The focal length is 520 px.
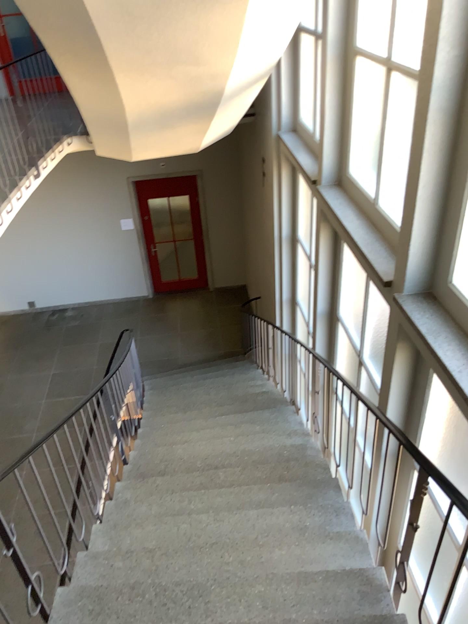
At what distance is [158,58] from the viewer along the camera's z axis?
3.09 meters

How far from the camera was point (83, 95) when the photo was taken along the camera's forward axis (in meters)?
3.90

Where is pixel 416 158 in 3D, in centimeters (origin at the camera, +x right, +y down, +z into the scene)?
(82, -66, 231)

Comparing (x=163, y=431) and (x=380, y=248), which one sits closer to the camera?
(x=380, y=248)

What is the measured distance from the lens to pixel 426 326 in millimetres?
2412

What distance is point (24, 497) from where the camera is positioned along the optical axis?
2381mm

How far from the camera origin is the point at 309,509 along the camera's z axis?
3180 mm

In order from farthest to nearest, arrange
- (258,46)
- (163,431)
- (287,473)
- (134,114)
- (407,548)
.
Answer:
(163,431), (134,114), (287,473), (258,46), (407,548)

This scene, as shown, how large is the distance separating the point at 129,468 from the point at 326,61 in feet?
11.2

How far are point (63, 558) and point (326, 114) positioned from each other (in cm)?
340

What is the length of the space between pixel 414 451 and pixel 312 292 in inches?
113

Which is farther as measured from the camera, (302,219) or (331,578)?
(302,219)

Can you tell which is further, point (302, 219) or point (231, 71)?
point (302, 219)

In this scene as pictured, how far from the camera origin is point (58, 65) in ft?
11.0

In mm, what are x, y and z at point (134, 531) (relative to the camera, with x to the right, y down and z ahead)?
(-596, 1364, 3113)

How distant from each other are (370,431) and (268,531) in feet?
2.78

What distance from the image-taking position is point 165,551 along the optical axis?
2871mm

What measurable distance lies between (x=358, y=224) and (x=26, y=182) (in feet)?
9.63

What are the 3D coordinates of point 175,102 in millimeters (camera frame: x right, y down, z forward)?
(-438, -1549, 3939)

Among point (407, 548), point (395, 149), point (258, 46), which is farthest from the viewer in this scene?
point (258, 46)

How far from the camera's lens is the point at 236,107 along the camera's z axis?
182 inches

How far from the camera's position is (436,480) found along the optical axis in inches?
76.9

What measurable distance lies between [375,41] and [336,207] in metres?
1.15
